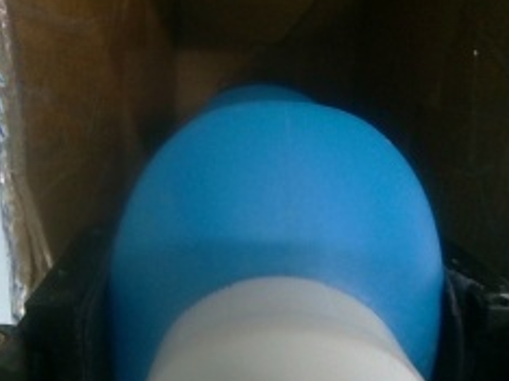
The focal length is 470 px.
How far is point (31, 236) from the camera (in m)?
0.097
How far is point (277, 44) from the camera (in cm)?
22.9
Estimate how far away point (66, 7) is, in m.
0.105
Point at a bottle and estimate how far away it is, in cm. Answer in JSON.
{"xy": [279, 268], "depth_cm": 7.0}
